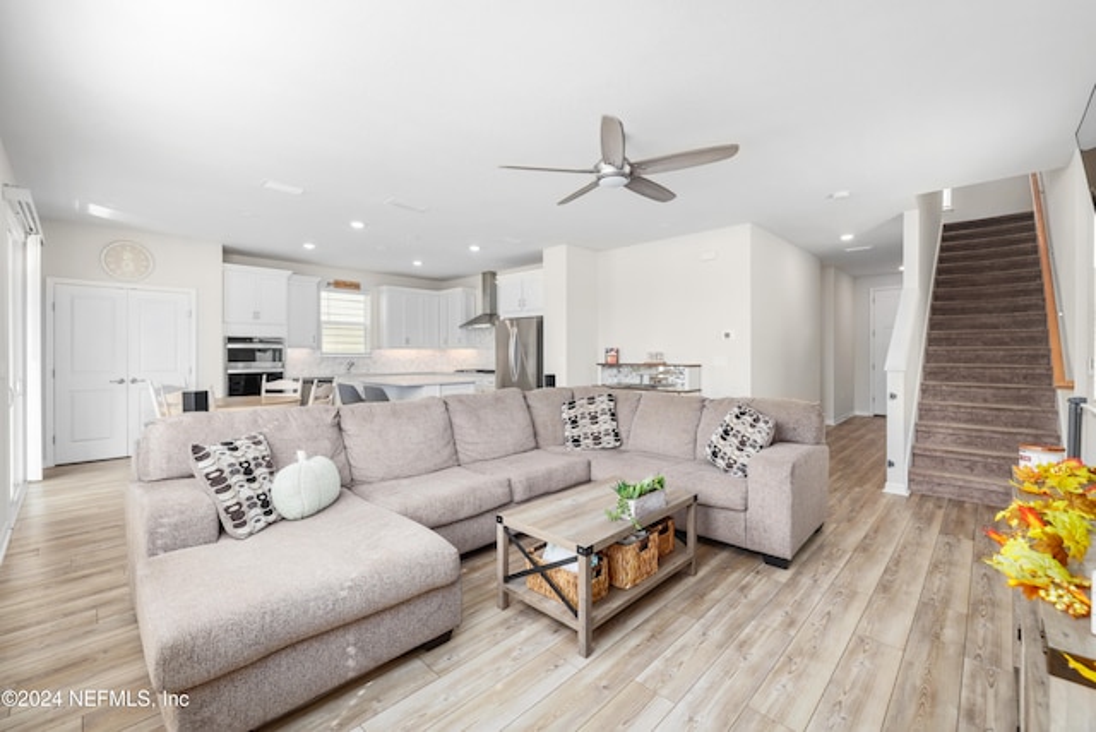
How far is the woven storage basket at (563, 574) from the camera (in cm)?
221.9
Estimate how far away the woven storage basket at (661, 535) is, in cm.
264.8
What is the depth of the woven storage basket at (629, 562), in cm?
232.6
